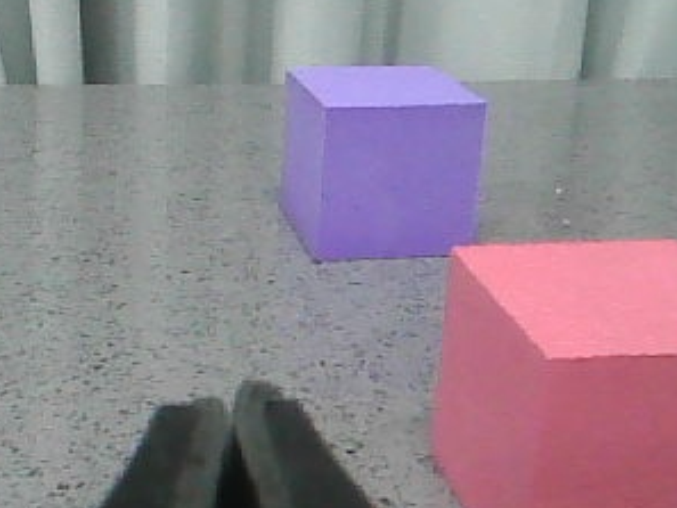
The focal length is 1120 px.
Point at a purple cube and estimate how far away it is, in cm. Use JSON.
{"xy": [384, 140], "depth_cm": 39.9}
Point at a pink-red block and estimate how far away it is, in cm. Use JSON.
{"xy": [625, 397], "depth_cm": 22.7}
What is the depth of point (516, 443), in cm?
23.9
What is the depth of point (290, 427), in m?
0.11
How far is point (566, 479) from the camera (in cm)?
23.3
